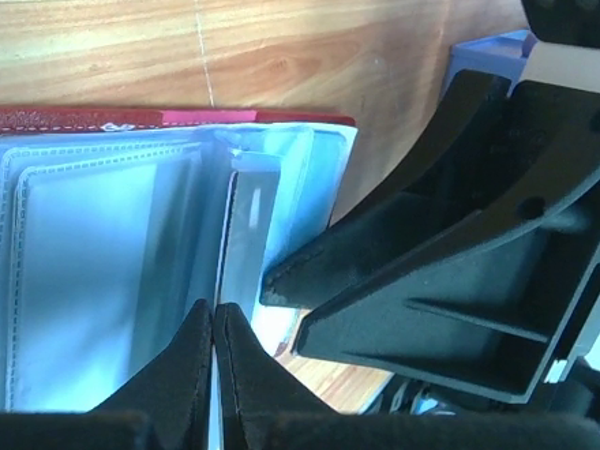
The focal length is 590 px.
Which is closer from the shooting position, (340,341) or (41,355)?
(41,355)

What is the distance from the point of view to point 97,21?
0.12m

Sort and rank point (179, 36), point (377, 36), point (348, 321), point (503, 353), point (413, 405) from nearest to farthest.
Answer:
1. point (179, 36)
2. point (348, 321)
3. point (503, 353)
4. point (377, 36)
5. point (413, 405)

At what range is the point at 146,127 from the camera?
0.458 ft

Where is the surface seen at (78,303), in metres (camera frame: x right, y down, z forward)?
(-0.055, 0.019, 0.139)

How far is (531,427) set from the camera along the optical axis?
36 millimetres

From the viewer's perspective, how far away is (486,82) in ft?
0.76

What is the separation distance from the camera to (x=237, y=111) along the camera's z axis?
0.17m

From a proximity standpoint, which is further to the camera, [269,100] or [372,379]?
[372,379]

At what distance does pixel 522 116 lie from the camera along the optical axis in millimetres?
225

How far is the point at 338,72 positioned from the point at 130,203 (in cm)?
10.6

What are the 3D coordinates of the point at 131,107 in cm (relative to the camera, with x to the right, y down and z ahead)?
(-4.0, -2.8, 13.4)

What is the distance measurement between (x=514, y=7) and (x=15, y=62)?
0.36 meters

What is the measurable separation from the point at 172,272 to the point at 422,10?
169 mm

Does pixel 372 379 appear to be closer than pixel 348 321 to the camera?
No

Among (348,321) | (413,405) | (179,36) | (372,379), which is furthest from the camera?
(413,405)

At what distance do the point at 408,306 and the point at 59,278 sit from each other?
108 millimetres

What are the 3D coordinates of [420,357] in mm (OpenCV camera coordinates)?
(39, 44, 201)

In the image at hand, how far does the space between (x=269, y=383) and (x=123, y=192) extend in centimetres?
7.1

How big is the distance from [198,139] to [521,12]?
327 mm

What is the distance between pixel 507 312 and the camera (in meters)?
0.20

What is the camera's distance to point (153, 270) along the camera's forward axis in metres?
0.16

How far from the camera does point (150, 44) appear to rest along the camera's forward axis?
0.13m
